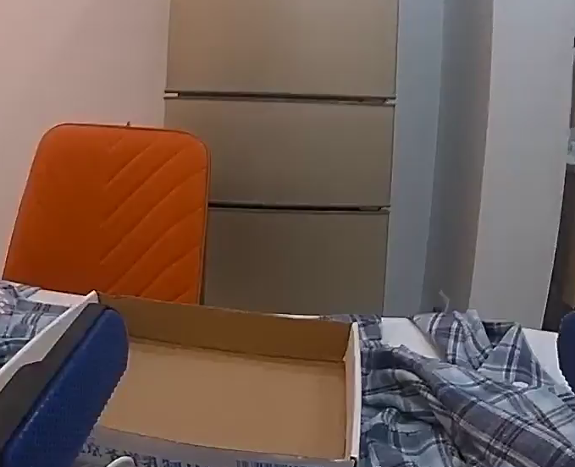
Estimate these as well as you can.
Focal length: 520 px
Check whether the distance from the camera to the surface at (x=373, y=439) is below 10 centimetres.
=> No
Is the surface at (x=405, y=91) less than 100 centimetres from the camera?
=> No
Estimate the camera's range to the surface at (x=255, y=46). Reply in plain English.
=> Close to 108.3 centimetres.
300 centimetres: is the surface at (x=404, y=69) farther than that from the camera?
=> No
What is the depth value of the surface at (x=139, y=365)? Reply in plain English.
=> Looks like 41.9 centimetres.
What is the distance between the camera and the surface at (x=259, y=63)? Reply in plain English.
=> Its depth is about 109.3 centimetres.
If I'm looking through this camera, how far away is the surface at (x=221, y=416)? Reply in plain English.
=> Roughly 36.5 centimetres from the viewpoint.
